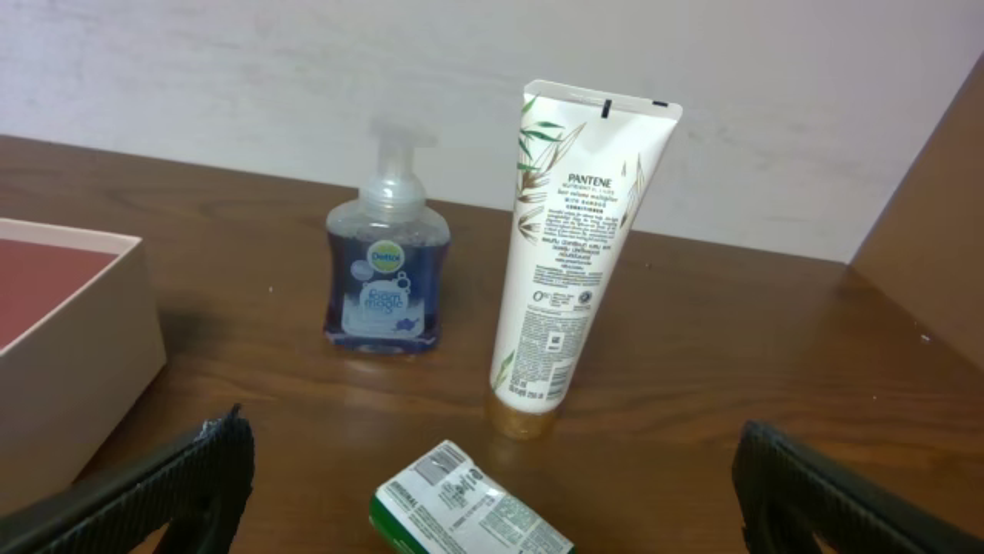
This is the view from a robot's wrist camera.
* **Image up/down needed from the gripper axis for the cream-coloured tube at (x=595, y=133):** up
